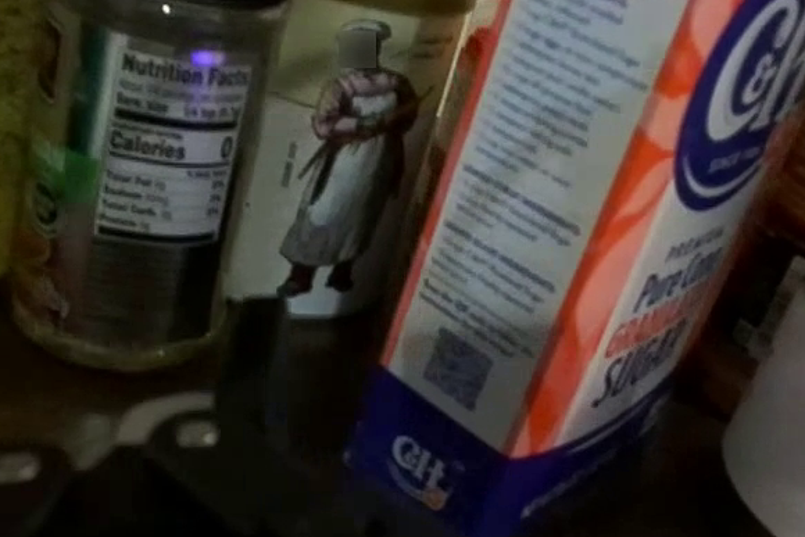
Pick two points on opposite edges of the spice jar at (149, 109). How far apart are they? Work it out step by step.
Real size ≈ 4.8 cm
Edge pixels: (38, 87), (251, 130)
Apparent size = √((251 - 38)² + (130 - 87)²) = 217 px
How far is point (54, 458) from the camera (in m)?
0.110
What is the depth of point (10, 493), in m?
0.103
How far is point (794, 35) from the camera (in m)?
0.207
